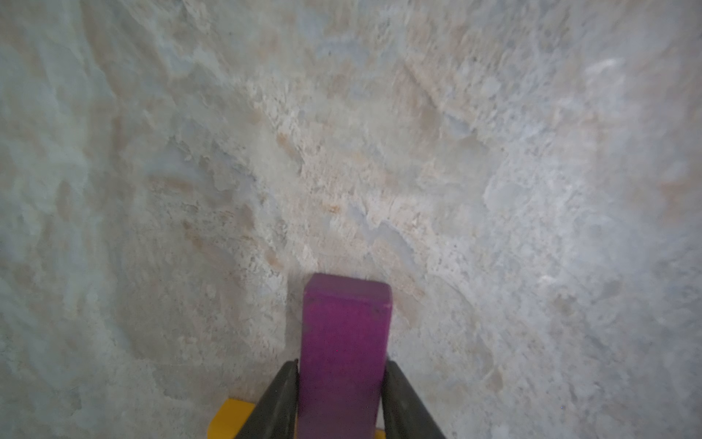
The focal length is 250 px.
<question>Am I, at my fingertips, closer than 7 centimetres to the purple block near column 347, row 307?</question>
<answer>yes</answer>
